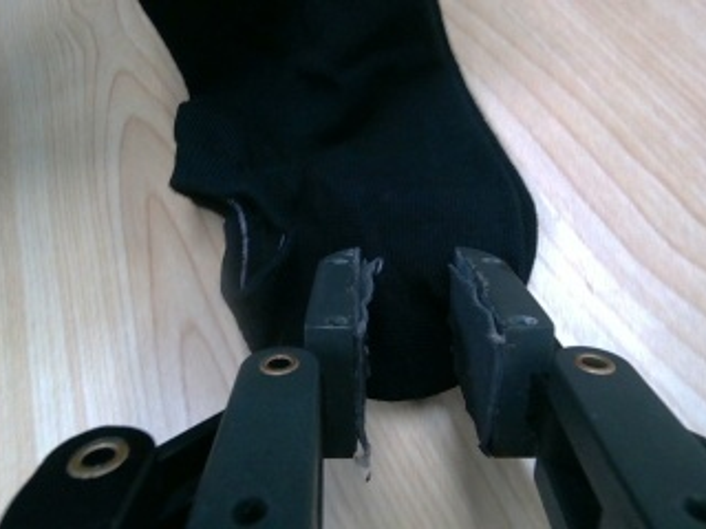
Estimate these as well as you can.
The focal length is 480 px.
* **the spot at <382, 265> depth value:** 9.9 centimeters
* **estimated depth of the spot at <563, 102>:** 13.7 centimeters
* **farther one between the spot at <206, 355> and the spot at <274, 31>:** The spot at <274, 31>
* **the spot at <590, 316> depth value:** 10.9 centimeters
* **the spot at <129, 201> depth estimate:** 15.7 centimeters
